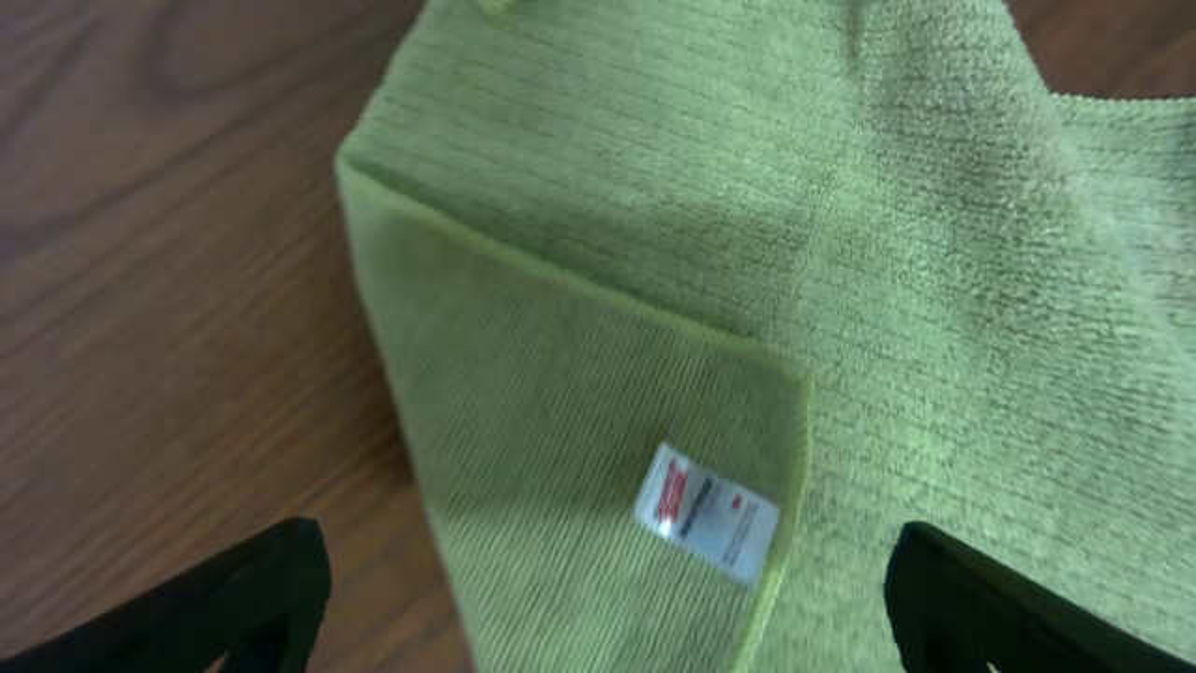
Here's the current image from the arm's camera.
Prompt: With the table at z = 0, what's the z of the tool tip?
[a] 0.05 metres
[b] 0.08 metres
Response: b

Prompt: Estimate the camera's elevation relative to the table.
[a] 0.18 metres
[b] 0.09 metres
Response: a

